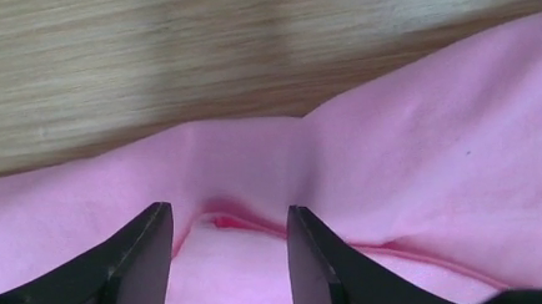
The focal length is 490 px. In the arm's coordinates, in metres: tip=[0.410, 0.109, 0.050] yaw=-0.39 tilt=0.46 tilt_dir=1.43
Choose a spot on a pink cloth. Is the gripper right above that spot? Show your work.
Pink cloth: at (473, 168)
Spot straight below the gripper: (232, 192)
Offset right in the picture ~ 0.075 m
Offset up in the picture ~ 0.013 m
Picture right, in the arm's axes = (cos(yaw), sin(yaw)) = (cos(-0.39), sin(-0.39)) = (0.925, -0.380)
Picture up, in the arm's axes = (-sin(yaw), cos(yaw)) = (0.380, 0.925)
Move = offset right * picture right + offset up * picture up = 0.075 * (0.925, -0.380) + 0.013 * (0.380, 0.925) = (0.074, -0.016) m
New position = tip + move = (0.410, 0.109) + (0.074, -0.016) = (0.484, 0.093) m
Distance to move = sqrt(0.074**2 + (-0.016)**2) = 0.076 m
Lined up (within 0.02 m)? 0.076 >= 0.02, so no
